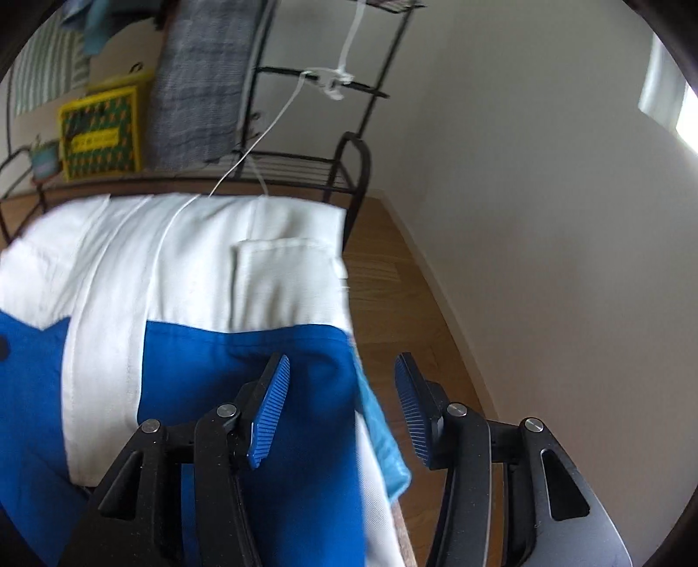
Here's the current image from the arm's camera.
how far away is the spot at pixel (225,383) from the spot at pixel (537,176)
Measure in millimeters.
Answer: 740 mm
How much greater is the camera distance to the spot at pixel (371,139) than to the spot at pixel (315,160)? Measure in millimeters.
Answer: 225 mm
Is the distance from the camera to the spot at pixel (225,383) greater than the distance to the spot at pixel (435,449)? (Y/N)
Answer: Y
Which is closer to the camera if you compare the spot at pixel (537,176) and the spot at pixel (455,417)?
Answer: The spot at pixel (455,417)
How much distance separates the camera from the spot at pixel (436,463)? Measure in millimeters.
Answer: 63 mm
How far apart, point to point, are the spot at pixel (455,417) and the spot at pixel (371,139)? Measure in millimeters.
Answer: 1238 mm
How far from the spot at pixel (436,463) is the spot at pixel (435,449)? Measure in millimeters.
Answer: 5 mm
